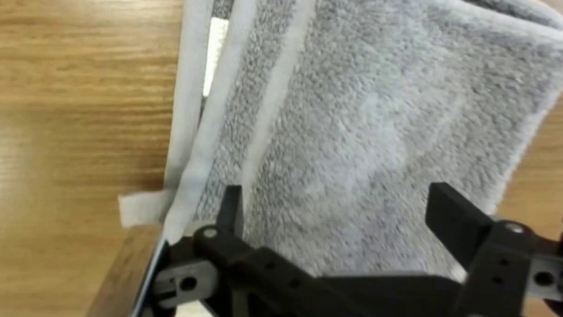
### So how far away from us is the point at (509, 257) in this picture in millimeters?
91 millimetres

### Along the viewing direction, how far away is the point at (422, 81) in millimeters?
174 millimetres

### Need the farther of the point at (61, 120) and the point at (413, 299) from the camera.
the point at (61, 120)

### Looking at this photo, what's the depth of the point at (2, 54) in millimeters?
169 millimetres

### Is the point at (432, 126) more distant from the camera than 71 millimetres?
yes

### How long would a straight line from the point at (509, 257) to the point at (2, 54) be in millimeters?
226 millimetres

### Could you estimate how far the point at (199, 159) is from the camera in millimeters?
175 millimetres

